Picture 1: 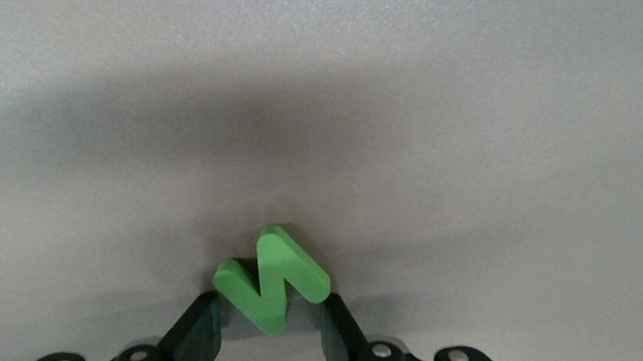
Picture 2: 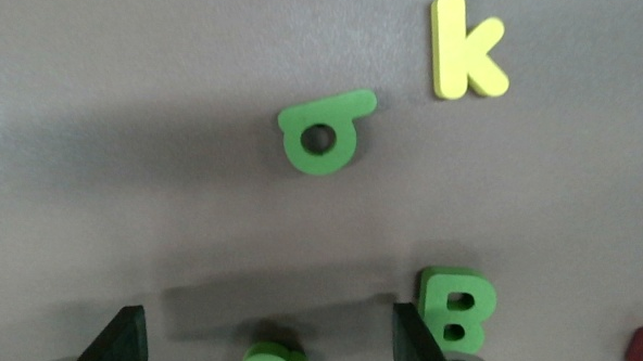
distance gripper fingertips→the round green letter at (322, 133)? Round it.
3 inches
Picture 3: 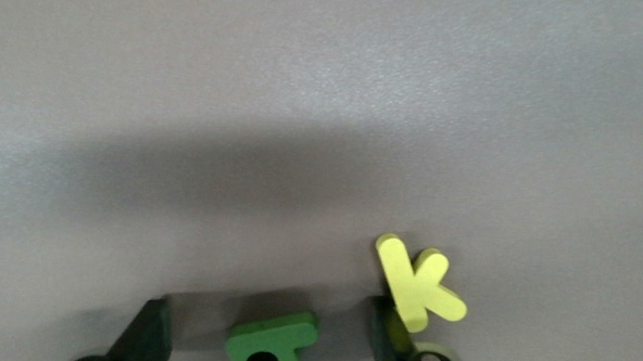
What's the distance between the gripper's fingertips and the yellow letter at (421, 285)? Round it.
2 inches
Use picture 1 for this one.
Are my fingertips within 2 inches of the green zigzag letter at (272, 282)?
yes
